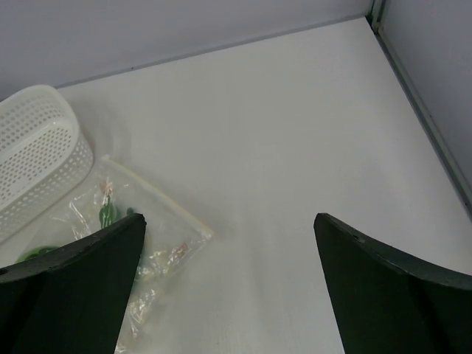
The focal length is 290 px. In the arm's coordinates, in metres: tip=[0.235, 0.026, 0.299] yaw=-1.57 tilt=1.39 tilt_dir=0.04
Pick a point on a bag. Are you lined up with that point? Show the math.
Bag: pixel (158, 243)
Going straight down, the gripper lands at: (270, 294)
Gap right in the image ≈ -0.173 m
Gap up in the image ≈ 0.079 m
Image right, in the arm's axes = (cos(yaw), sin(yaw)) = (cos(-1.57), sin(-1.57)) = (0.001, -1.000)
Image up, in the arm's axes = (-sin(yaw), cos(yaw)) = (1.000, 0.001)
Move = gap right × image right + gap up × image up = -0.173 × (0.001, -1.000) + 0.079 × (1.000, 0.001) = (0.079, 0.173) m
Target = tip + move = (0.235, 0.026) + (0.079, 0.173) = (0.314, 0.199) m
Distance to move = √(0.079² + 0.173²) = 0.190 m
Lined up (within 0.02 m)? 0.190 ≥ 0.02, so no
